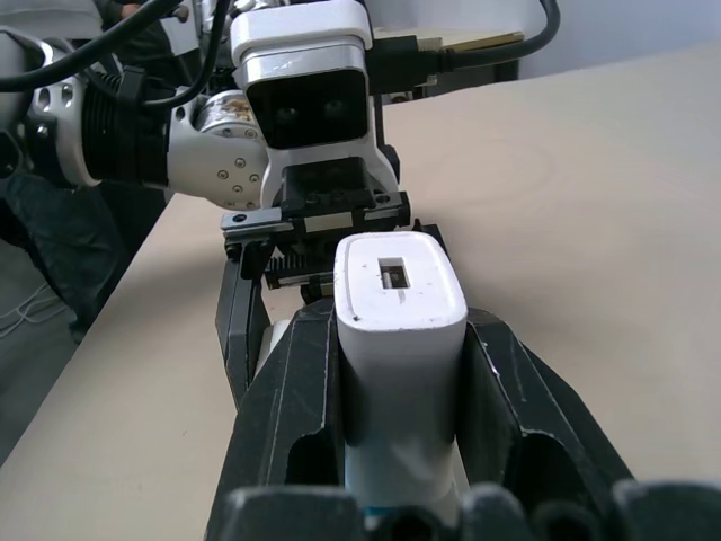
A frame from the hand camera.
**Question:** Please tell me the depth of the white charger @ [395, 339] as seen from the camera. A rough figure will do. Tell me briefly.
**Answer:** I'd estimate 3 inches.

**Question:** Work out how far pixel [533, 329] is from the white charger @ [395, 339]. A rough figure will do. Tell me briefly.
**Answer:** Roughly 6 inches.

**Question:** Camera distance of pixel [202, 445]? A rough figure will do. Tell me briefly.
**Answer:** I'd estimate 6 inches.

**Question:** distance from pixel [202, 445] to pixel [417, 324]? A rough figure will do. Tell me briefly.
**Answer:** Close to 5 inches.

